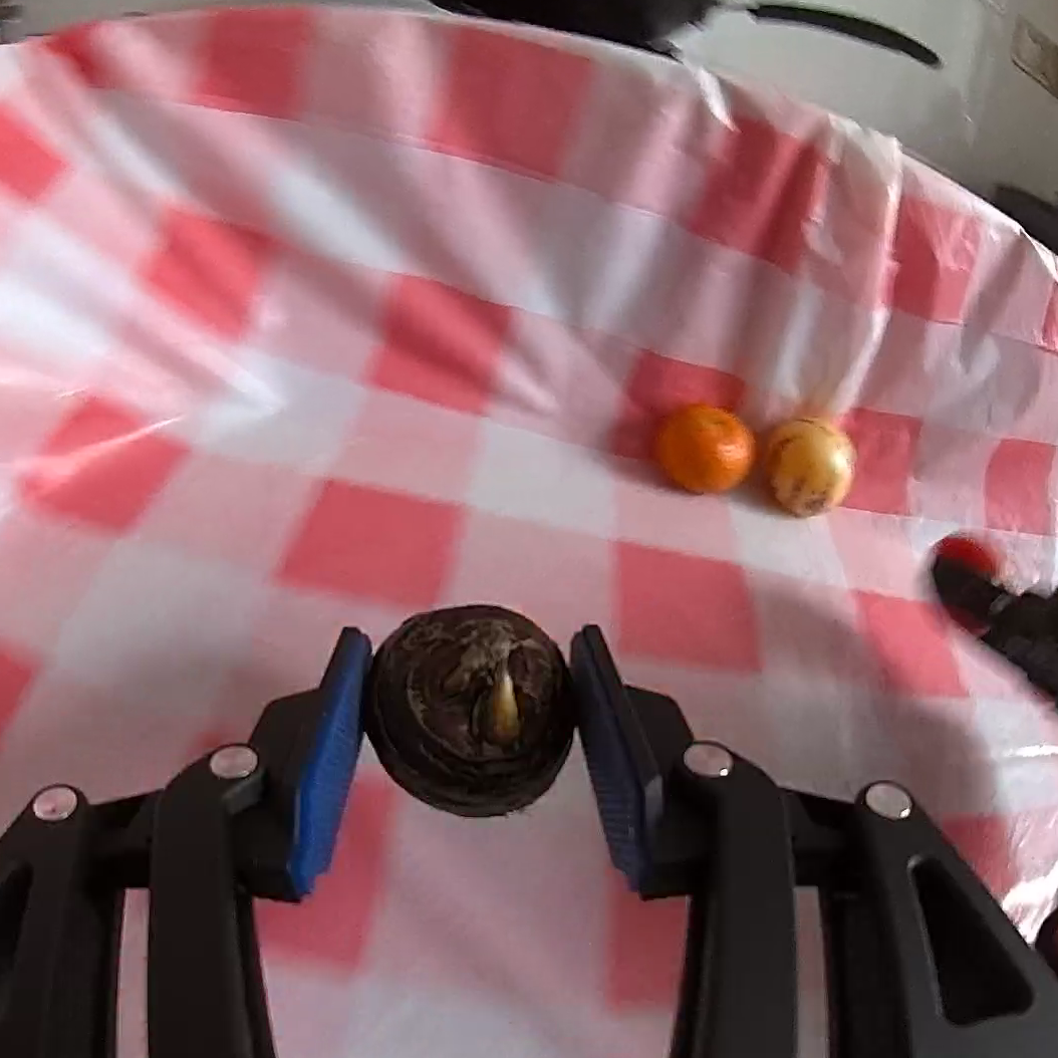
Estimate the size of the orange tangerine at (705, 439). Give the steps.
True size ≈ 4.0 cm
Endpoints: (690, 494), (716, 406)
Size in pixels = √((716 − 690)² + (494 − 406)²) = 92 px
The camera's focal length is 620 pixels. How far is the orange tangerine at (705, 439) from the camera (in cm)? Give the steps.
Depth = focal length × true size ÷ size in pixels = 620 × 4.0 ÷ 92 = 27.0 cm
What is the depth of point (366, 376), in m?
0.272
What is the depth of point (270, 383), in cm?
25.9
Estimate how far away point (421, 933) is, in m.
0.118
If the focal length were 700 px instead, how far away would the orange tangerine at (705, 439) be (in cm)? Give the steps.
Depth = focal length × true size ÷ size in pixels = 700 × 4.0 ÷ 92 = 30.4 cm
